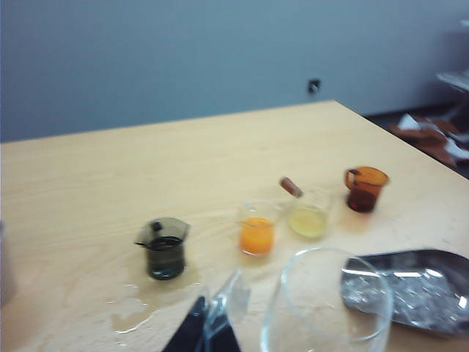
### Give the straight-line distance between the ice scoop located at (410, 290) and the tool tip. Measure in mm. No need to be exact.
Around 388 mm.

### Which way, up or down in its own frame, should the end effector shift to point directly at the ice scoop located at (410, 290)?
Down.

